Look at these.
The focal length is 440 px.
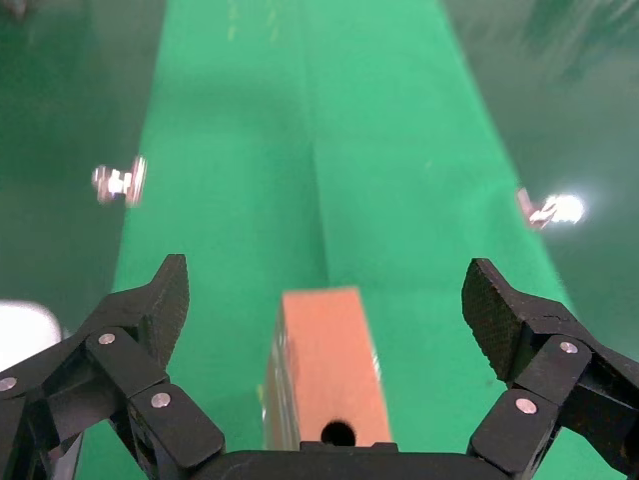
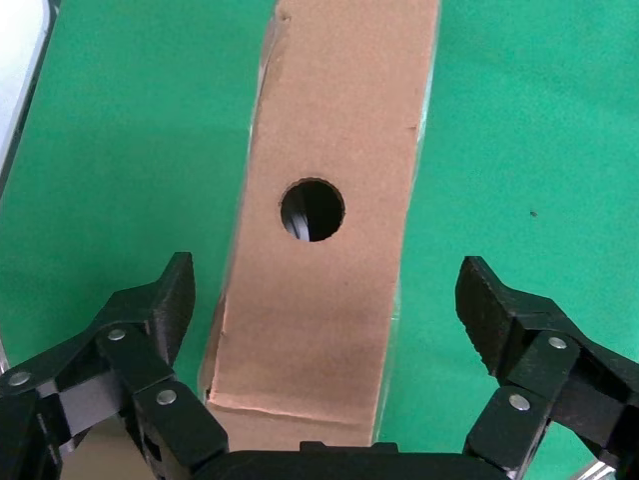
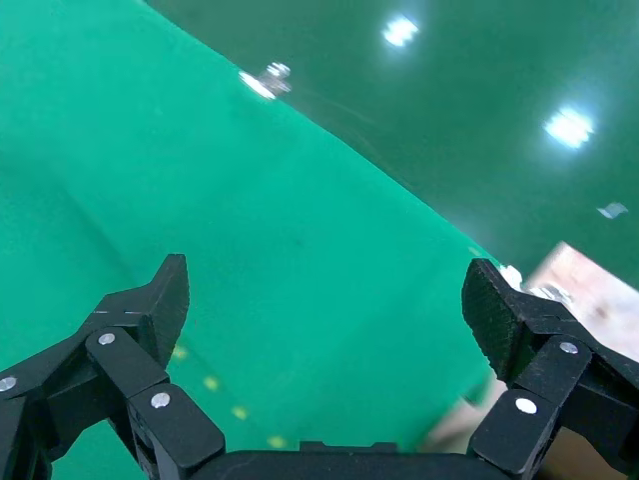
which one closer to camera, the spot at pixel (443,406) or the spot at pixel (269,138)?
The spot at pixel (443,406) is closer.

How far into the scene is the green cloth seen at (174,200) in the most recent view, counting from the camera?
60.1 centimeters, roughly.

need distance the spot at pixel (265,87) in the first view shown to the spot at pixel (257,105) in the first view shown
It comes to 4.6 centimeters.

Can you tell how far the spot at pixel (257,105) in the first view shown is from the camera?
The camera is 70.4 centimeters from the spot at pixel (257,105) in the first view shown.

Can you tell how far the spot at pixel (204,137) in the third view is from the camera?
Estimated at 64.2 centimeters.

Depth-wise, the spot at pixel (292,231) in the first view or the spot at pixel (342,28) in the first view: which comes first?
The spot at pixel (292,231) in the first view is the nearer one.

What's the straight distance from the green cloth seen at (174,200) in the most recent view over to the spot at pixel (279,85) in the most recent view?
roughly 23.6 centimeters

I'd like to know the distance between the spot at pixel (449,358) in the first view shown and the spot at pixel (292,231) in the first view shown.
Close to 25.2 centimeters.

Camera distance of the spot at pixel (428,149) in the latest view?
About 57.9 centimeters.

